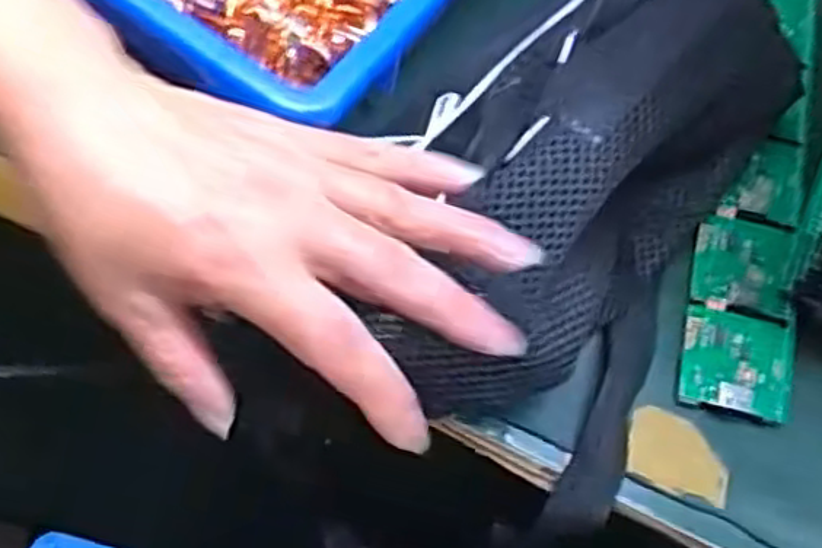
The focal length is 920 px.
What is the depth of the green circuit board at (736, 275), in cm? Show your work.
Edge pixels: (692, 256), (790, 277)
Actual span ~ 4.5 cm
Span in the image = sqrt((790 - 692)**2 + (277 - 256)**2) = 100 px
Depth = focal length * actual span / span in the image = 920 * 4.5 / 100 = 41.4 cm
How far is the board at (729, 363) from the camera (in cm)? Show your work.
Edge pixels: (681, 350), (793, 376)
Actual span ~ 4.9 cm
Span in the image = sqrt((793 - 681)**2 + (376 - 350)**2) = 115 px
Depth = focal length * actual span / span in the image = 920 * 4.9 / 115 = 39.2 cm
